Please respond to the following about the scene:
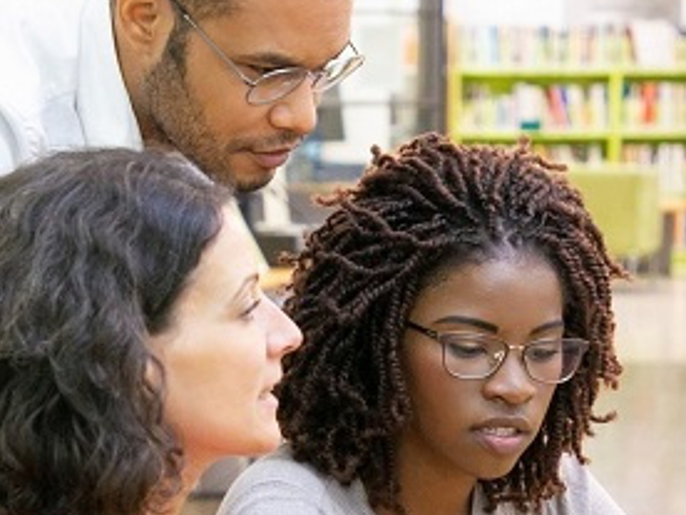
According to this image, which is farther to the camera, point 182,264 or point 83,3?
point 83,3

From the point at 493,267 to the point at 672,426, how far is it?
20.5 feet

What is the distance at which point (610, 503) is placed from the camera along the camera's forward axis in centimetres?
221

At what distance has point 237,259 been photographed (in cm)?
145

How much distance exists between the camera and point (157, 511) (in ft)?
4.63

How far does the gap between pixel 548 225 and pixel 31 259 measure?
31.9 inches

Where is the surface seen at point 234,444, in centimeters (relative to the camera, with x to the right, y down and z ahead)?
(-7, 12, 144)

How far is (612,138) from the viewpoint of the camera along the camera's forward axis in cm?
1494

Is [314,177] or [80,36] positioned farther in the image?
[314,177]

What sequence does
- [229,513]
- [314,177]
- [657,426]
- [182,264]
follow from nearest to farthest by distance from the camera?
[182,264] < [229,513] < [657,426] < [314,177]

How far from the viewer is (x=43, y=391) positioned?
1.35m

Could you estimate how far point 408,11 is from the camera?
409 inches

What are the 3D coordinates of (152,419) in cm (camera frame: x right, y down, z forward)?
(-12, 10, 137)

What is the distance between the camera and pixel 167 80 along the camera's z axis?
197 cm

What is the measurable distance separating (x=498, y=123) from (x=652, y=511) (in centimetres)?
849

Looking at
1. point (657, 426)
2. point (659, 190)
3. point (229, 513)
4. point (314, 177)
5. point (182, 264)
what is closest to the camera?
point (182, 264)

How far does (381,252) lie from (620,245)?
38.3ft

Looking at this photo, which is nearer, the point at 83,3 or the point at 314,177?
the point at 83,3

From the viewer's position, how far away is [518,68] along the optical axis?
581 inches

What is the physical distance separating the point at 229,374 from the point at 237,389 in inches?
0.5

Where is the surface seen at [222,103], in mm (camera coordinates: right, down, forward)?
(-104, -133, 1929)

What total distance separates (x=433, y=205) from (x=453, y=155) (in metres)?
0.08

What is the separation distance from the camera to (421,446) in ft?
6.68
